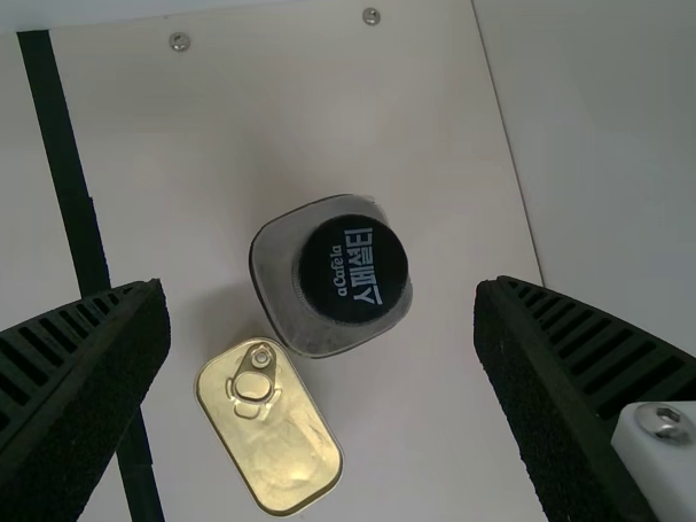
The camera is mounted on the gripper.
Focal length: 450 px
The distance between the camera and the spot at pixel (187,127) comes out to 0.303 m.
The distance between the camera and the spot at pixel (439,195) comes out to 0.333 m.
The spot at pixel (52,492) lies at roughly 0.068 m from the camera.
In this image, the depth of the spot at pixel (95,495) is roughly 0.277 m.
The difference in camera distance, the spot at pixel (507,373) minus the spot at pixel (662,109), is -0.136 m.
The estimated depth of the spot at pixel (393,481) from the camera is 0.311 m.
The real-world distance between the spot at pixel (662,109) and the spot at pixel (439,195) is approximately 0.144 m.
